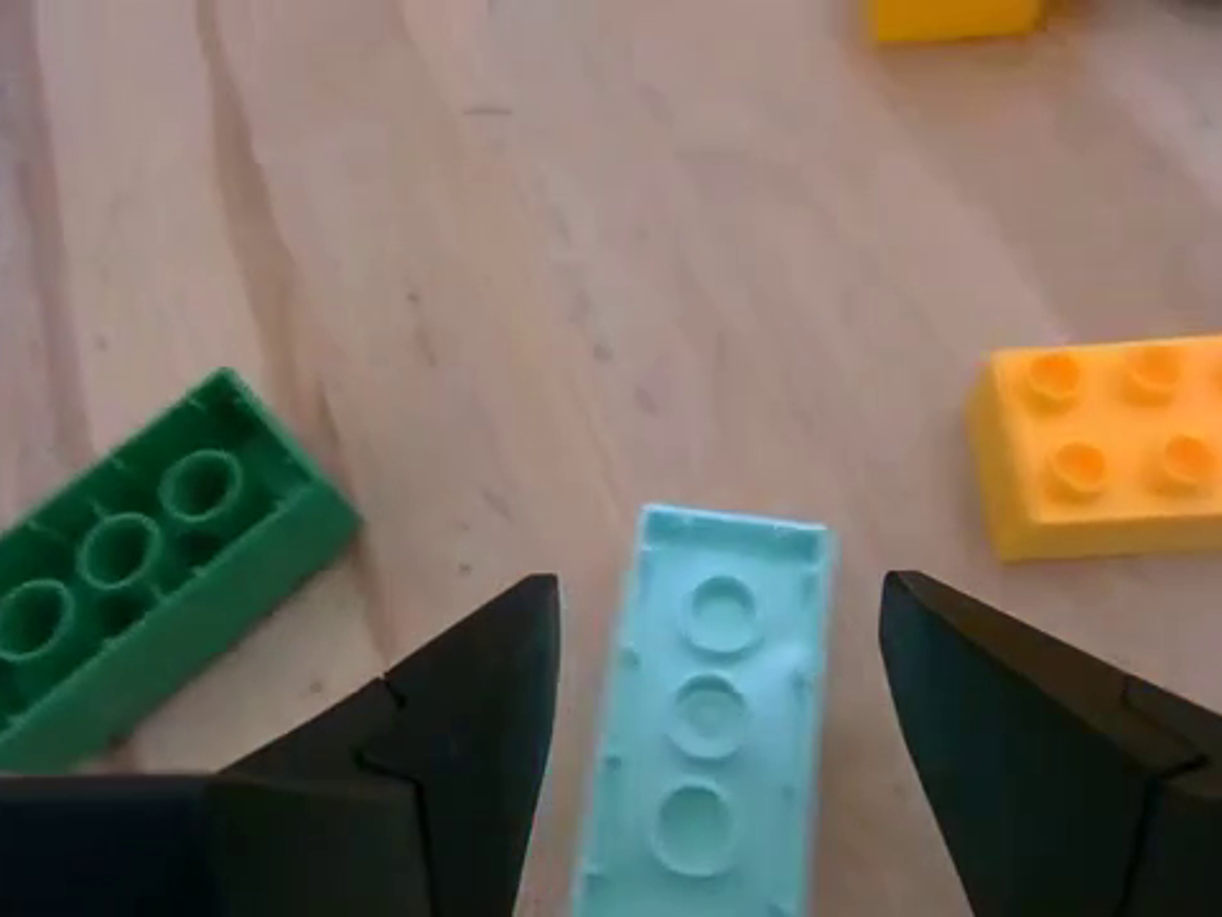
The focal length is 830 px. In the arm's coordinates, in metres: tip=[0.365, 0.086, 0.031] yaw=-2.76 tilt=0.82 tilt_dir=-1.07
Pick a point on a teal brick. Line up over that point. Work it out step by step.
Teal brick: pixel (693, 844)
Going straight down, the gripper lands at: (724, 646)
Offset right in the image ≈ -0.006 m
Offset up in the image ≈ -0.029 m
Image right, in the arm's axes = (cos(yaw), sin(yaw)) = (cos(-2.76), sin(-2.76)) = (-0.928, -0.372)
Image up, in the arm's axes = (-sin(yaw), cos(yaw)) = (0.372, -0.928)
Move = offset right · image right + offset up · image up = -0.006 · (-0.928, -0.372) + (-0.029) · (0.372, -0.928) = (-0.005, 0.029) m
New position = tip + move = (0.365, 0.086) + (-0.005, 0.029) = (0.360, 0.115) m
Length of the move = √((-0.005)² + 0.029²) = 0.029 m
Lined up before the move (within 0.02 m)? 0.029 ≥ 0.02, so no
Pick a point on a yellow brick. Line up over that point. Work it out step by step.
Yellow brick: pixel (1185, 444)
Going straight down, the gripper lands at: (724, 646)
Offset right in the image ≈ 0.074 m
Offset up in the image ≈ 0.027 m
Image right, in the arm's axes = (cos(yaw), sin(yaw)) = (cos(-2.76), sin(-2.76)) = (-0.928, -0.372)
Image up, in the arm's axes = (-sin(yaw), cos(yaw)) = (0.372, -0.928)
Move = offset right · image right + offset up · image up = 0.074 · (-0.928, -0.372) + 0.027 · (0.372, -0.928) = (-0.059, -0.053) m
New position = tip + move = (0.365, 0.086) + (-0.059, -0.053) = (0.306, 0.033) m
Length of the move = √((-0.059)² + (-0.053)²) = 0.079 m
Lined up before the move (within 0.02 m)? 0.079 ≥ 0.02, so no
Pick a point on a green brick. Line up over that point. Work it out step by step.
Green brick: pixel (82, 615)
Going straight down, the gripper lands at: (724, 646)
Offset right in the image ≈ -0.100 m
Offset up in the image ≈ 0.003 m
Image right, in the arm's axes = (cos(yaw), sin(yaw)) = (cos(-2.76), sin(-2.76)) = (-0.928, -0.372)
Image up, in the arm's axes = (-sin(yaw), cos(yaw)) = (0.372, -0.928)
Move = offset right · image right + offset up · image up = -0.100 · (-0.928, -0.372) + 0.003 · (0.372, -0.928) = (0.094, 0.034) m
New position = tip + move = (0.365, 0.086) + (0.094, 0.034) = (0.459, 0.120) m
Length of the move = √(0.094² + 0.034²) = 0.100 m
Lined up before the move (within 0.02 m)? 0.100 ≥ 0.02, so no
